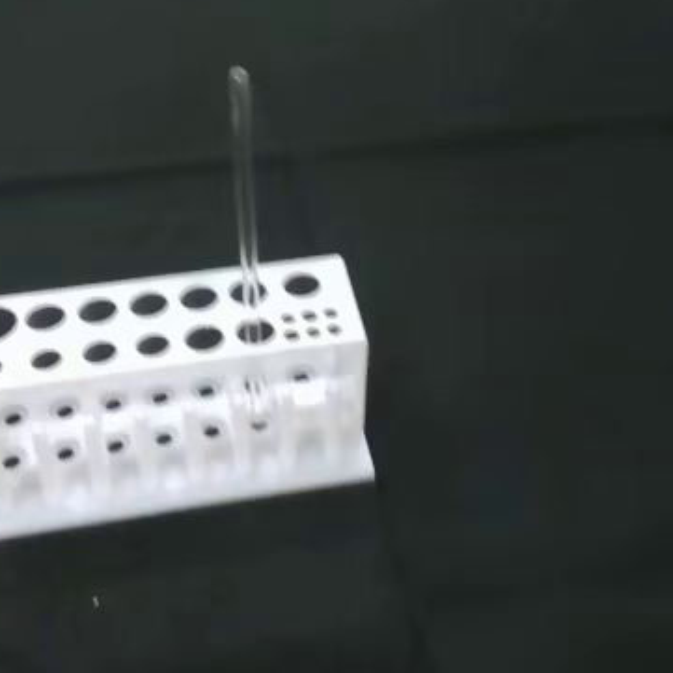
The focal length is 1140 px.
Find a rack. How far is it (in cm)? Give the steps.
Pixel: (159, 392)
Edge pixels: (140, 279), (171, 510)
Size in the image = √((171 - 140)² + (510 - 279)²) = 233 px
Actual size ≈ 13.3 cm
Depth = focal length × actual size / size in the image = 1140 × 13.3 / 233 = 65.1 cm
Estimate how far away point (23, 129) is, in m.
0.918
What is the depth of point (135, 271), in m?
0.794
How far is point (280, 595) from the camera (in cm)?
60.7
